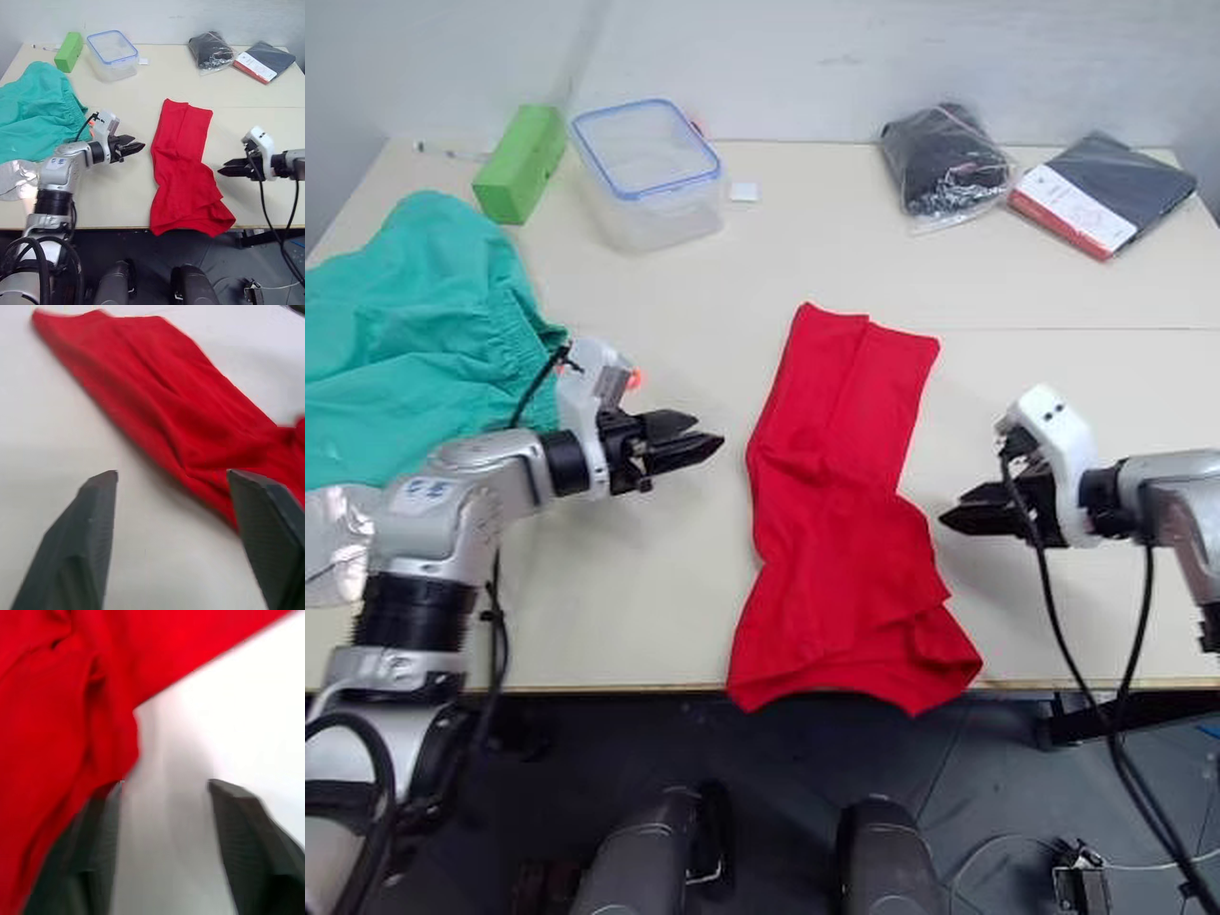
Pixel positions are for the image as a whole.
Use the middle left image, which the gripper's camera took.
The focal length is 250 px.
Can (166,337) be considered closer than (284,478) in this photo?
No

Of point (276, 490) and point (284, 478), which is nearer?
point (276, 490)

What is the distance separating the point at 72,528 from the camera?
61 millimetres

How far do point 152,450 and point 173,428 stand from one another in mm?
22

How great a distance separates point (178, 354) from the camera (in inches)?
9.77

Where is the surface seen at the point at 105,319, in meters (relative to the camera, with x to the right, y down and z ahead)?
(-0.047, -0.139, 0.247)

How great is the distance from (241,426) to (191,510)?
9.0 centimetres

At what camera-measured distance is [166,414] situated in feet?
0.56

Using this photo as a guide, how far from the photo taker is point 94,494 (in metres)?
0.07

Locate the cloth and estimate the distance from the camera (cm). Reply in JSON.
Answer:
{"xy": [195, 426], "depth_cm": 17.5}

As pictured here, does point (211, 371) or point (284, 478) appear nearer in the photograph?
point (284, 478)

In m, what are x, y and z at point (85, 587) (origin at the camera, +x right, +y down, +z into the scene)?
(-0.016, 0.032, 0.060)

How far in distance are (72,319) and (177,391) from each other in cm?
13.1

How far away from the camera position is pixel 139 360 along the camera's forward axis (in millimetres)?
214

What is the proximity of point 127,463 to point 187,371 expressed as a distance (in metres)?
0.12

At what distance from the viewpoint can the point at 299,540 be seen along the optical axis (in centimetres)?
5.8

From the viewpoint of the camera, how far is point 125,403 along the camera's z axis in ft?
0.57

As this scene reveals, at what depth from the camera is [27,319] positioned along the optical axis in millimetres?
237
